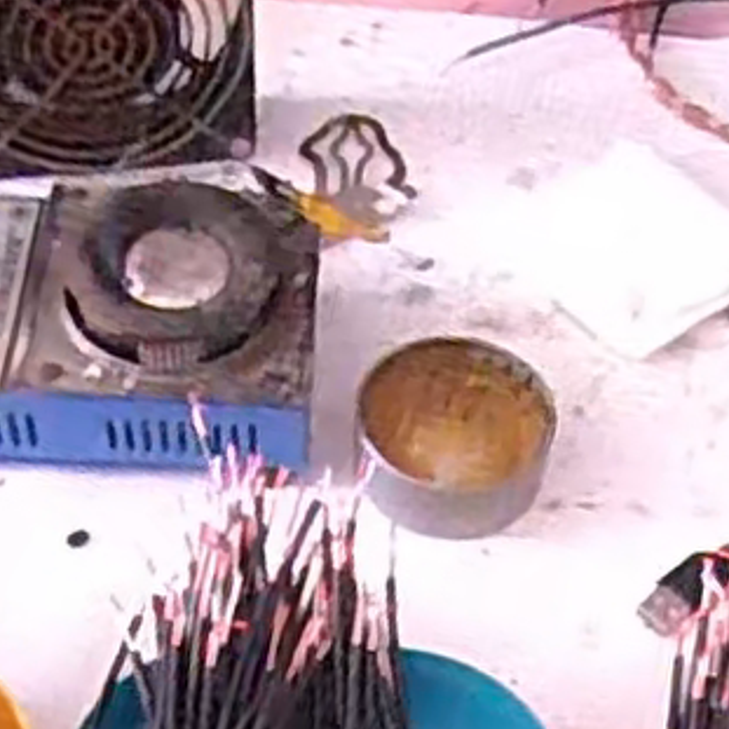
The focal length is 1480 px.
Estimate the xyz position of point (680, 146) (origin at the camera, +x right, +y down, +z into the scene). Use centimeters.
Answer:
(12.6, -8.7, 60.1)

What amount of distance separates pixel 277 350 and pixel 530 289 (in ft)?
0.395

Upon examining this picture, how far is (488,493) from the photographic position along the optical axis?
1.582 feet

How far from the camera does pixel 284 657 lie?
15.56 inches

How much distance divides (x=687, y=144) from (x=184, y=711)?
1.092 feet

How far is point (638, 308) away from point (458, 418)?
0.084 m

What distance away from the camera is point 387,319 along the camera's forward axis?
0.541 m

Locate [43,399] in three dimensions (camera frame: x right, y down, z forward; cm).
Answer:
(-10.1, 1.1, 46.4)

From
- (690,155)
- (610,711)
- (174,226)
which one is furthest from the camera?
(690,155)

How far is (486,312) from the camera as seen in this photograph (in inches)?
21.36

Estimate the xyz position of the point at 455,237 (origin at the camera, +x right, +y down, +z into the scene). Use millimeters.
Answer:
(34, -47, 564)

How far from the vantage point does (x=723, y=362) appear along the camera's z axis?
0.531 m

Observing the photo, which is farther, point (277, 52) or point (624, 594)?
point (277, 52)

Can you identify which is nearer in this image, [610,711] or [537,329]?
[610,711]

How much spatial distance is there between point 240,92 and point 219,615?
0.800 ft

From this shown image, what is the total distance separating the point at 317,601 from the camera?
408 millimetres

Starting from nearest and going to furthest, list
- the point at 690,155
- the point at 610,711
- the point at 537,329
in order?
1. the point at 610,711
2. the point at 537,329
3. the point at 690,155

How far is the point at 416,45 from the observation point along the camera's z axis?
0.638 meters

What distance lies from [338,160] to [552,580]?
199 millimetres

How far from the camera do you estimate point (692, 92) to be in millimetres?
620

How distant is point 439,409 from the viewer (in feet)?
1.640

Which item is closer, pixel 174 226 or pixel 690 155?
pixel 174 226

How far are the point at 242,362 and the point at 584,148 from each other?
0.202m
